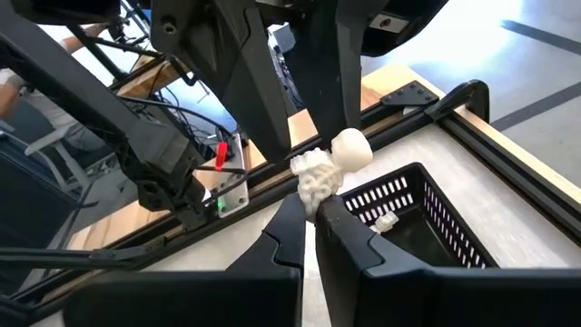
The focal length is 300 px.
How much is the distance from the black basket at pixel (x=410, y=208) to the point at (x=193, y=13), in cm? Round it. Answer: 29 centimetres
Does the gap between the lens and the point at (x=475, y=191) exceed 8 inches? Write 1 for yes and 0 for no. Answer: 1
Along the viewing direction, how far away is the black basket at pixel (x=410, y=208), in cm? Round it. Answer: 32 centimetres
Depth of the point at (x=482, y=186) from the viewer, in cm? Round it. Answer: 31 centimetres
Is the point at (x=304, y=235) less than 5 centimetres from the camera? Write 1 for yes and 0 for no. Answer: 0
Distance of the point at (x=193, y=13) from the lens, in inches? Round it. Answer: 4 inches
